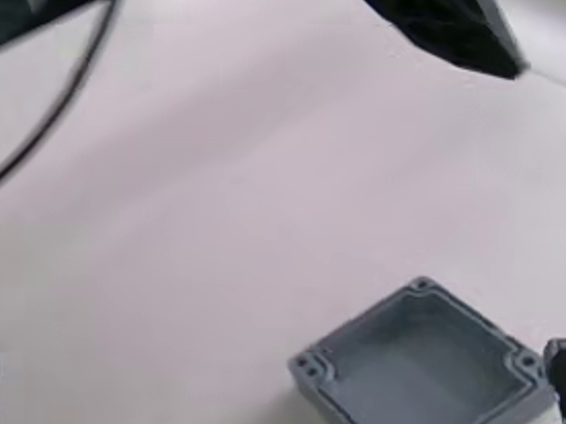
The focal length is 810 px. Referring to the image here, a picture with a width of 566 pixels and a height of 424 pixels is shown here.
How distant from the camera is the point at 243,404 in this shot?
1.043ft

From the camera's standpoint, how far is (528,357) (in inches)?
11.10

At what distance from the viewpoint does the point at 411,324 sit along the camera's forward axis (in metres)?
0.322

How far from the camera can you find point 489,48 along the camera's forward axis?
0.705ft

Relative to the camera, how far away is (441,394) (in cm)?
29.1

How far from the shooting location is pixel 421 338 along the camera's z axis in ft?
1.035

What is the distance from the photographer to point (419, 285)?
32.5 centimetres
